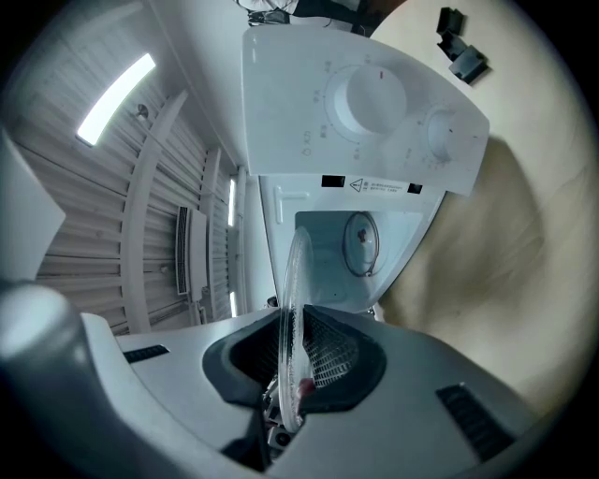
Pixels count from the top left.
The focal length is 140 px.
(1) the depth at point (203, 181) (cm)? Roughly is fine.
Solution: 278 centimetres.
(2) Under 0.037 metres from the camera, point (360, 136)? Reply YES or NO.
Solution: NO.
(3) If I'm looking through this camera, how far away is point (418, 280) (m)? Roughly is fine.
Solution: 0.21 metres.
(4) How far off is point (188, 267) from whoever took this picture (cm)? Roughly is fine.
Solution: 198 centimetres.
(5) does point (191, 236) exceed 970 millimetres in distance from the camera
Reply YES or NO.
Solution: YES.
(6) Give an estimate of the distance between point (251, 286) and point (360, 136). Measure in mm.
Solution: 4469 millimetres.
